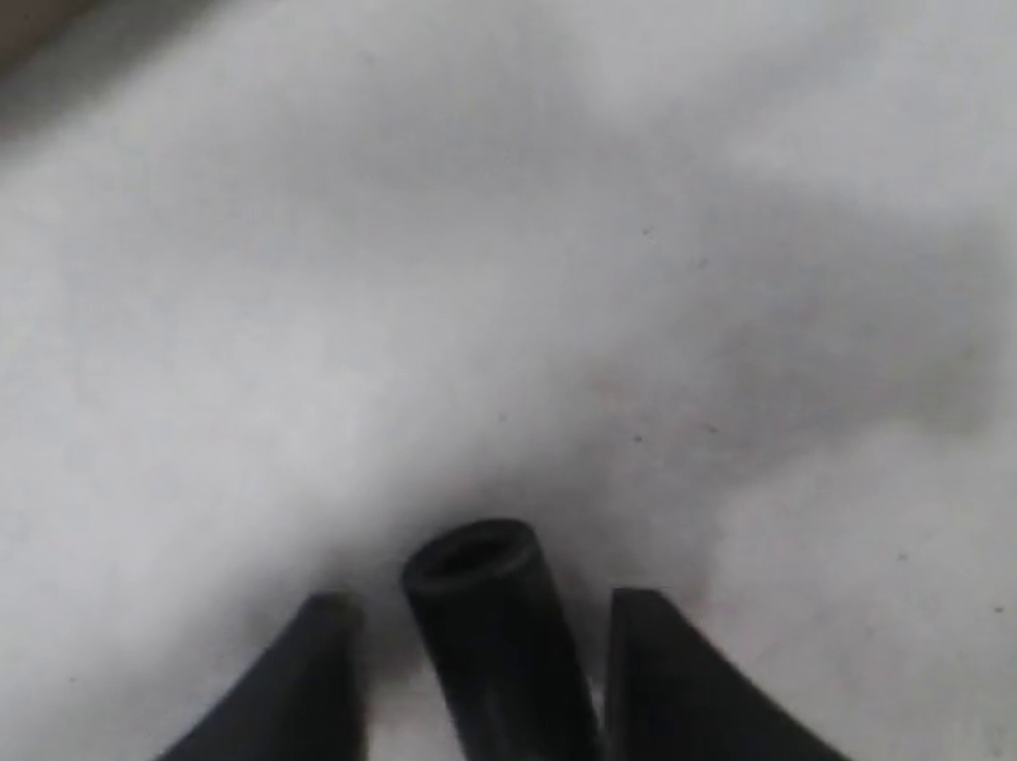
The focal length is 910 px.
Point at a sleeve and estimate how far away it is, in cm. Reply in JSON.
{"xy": [501, 693], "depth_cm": 10.8}
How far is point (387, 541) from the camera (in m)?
0.12
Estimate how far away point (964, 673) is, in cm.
13.7
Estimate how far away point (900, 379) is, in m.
0.12
